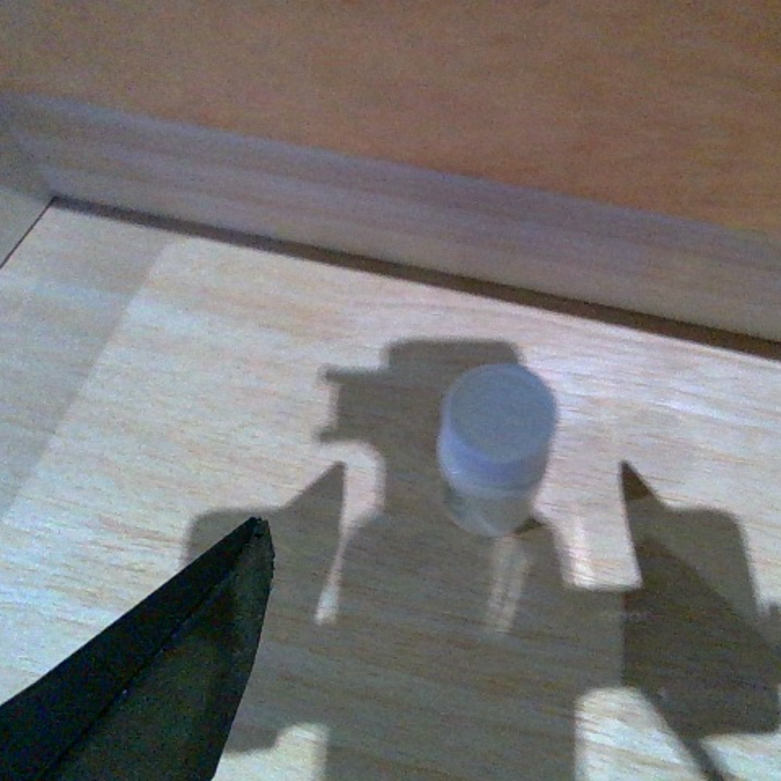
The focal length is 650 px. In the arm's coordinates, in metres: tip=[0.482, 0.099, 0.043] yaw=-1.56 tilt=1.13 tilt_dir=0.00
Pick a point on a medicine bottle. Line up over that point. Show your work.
Medicine bottle: pixel (495, 448)
Going straight down, the gripper lands at: (501, 663)
Offset right in the picture ~ -0.005 m
Offset up in the picture ~ 0.031 m
Picture right, in the arm's axes = (cos(yaw), sin(yaw)) = (cos(-1.56), sin(-1.56)) = (0.011, -1.000)
Picture up, in the arm's axes = (-sin(yaw), cos(yaw)) = (1.000, 0.011)
Move = offset right * picture right + offset up * picture up = -0.005 * (0.011, -1.000) + 0.031 * (1.000, 0.011) = (0.031, 0.005) m
Goal = tip + move = (0.482, 0.099) + (0.031, 0.005) = (0.513, 0.104) m
Length of the move = sqrt(0.031**2 + 0.005**2) = 0.031 m
Lined up before moving (within 0.02 m)? 0.031 >= 0.02, so no
